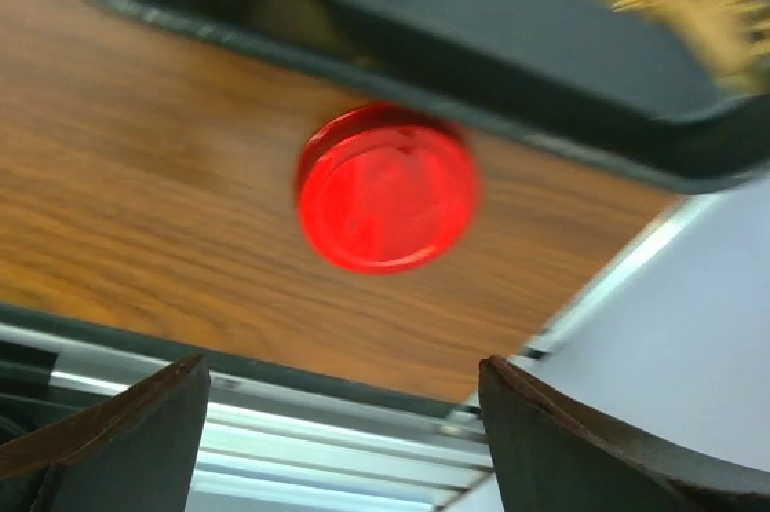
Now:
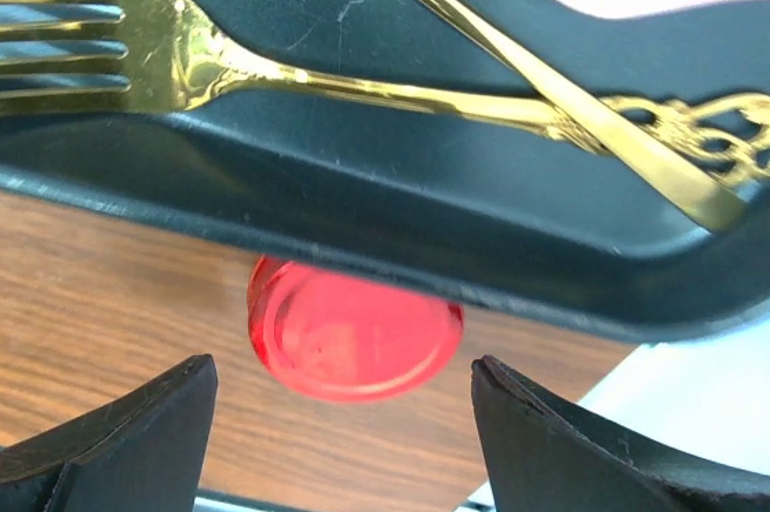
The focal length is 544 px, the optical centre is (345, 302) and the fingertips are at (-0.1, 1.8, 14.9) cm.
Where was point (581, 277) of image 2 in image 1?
[636, 137]
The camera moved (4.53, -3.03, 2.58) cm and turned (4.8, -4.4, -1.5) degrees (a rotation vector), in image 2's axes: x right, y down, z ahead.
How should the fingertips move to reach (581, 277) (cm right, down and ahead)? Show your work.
In image 1: (636, 137)
Lens distortion: small
With the camera's turn undone = (636, 137) rotated by (-4.8, 4.4, 1.5) degrees = (689, 188)
Parallax in x = 689 - 581 = 108 px
Pixels from centre = 689 - 345 = 344 px
Depth = (focal length × move right - pixels from centre × move ahead) / parallax = (544 × 4.53 - 344 × 2.58) / 108 = (2464.32 - 887.52) / 108 = 1576.8 / 108 = 14.6 cm
Right of the camera = (x - centre x) × depth / focal length = (581 - 345) × 14.6 / 544 = 6.3 cm
Down from the camera = (y - centre y) × depth / focal length = (277 - 302) × 14.6 / 544 = -0.7 cm
From the fingertips = (right, down, depth) - fingertips = (6.3, -0.7, 14.6) - (-0.1, 1.8, 14.9) = (6.4, -2.5, -0.3) cm
Between the fingers? no
